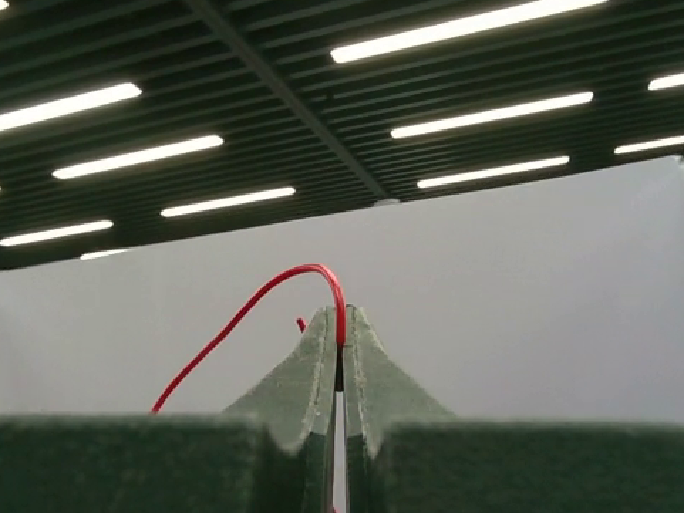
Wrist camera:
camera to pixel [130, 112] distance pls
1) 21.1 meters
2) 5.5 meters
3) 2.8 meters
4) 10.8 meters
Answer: 3
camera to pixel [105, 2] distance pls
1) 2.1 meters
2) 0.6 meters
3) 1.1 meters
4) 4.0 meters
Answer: 1
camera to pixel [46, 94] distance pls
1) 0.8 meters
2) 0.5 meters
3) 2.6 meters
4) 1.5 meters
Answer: 3
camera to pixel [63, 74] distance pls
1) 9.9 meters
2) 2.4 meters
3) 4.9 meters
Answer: 2
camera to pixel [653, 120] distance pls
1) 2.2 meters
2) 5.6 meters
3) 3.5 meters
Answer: 3
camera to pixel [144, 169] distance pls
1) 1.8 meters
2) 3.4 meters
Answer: 2
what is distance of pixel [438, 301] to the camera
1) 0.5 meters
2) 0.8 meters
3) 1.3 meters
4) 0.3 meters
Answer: 2
